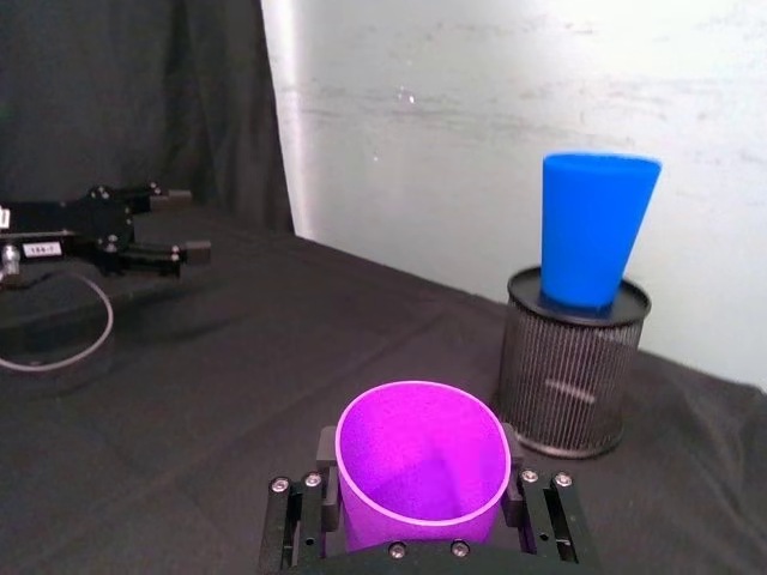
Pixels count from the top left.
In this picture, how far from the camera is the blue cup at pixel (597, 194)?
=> 9.6 inches, roughly.
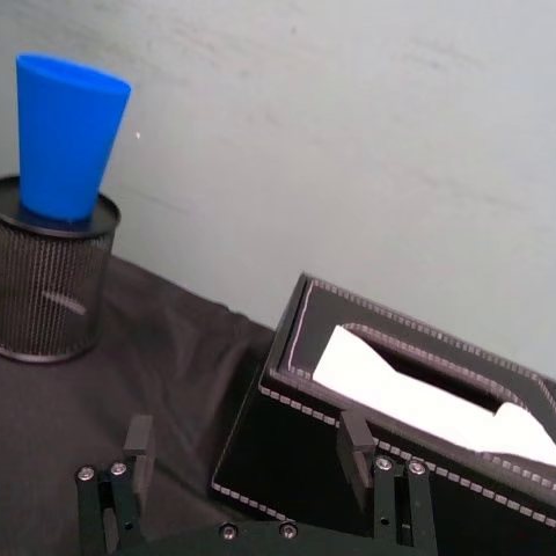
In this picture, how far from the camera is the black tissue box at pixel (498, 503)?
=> 7.8 inches, roughly.
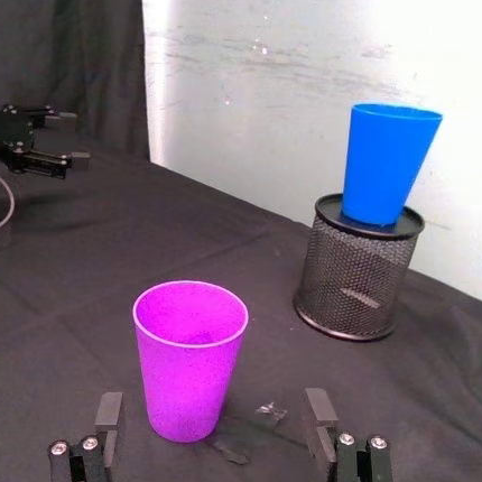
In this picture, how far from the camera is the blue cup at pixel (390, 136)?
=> 11.8 inches, roughly.
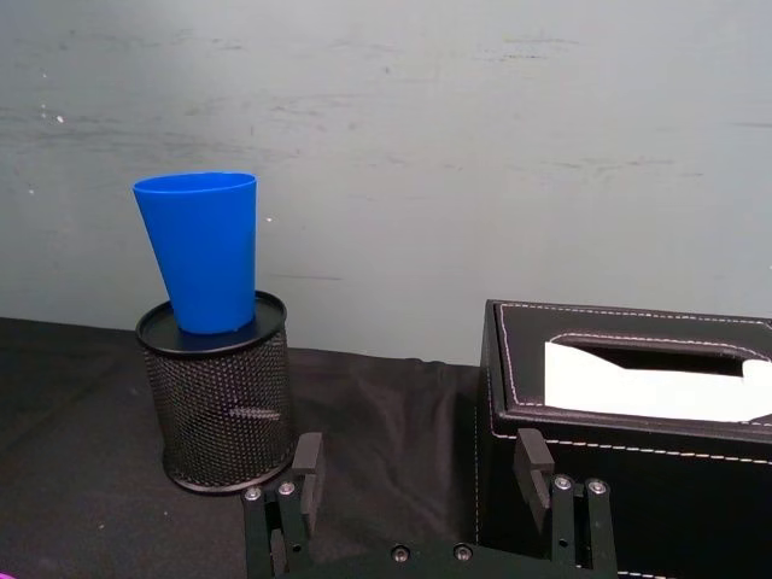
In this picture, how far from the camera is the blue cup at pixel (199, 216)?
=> 9.0 inches, roughly.
